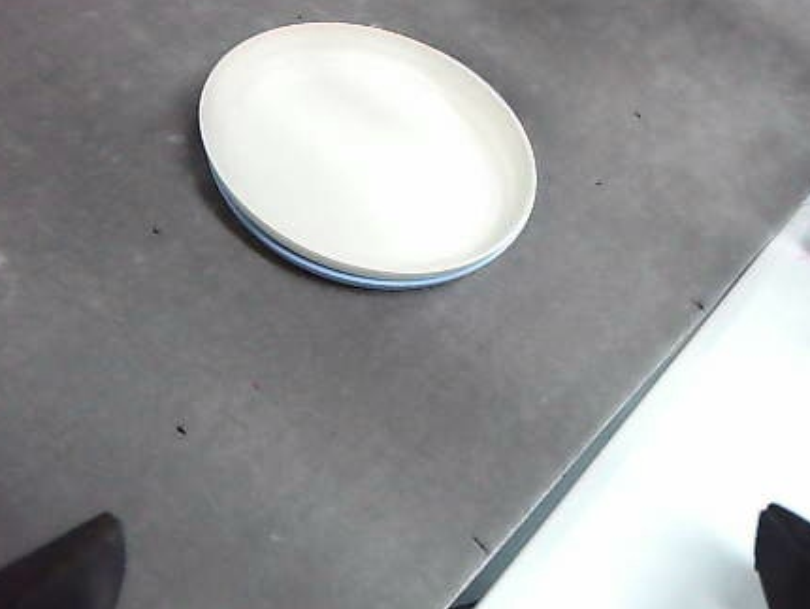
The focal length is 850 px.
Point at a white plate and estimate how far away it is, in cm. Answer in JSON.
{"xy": [364, 148], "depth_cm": 53.4}
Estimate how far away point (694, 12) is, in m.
0.703
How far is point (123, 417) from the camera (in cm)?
42.1
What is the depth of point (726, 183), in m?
0.608
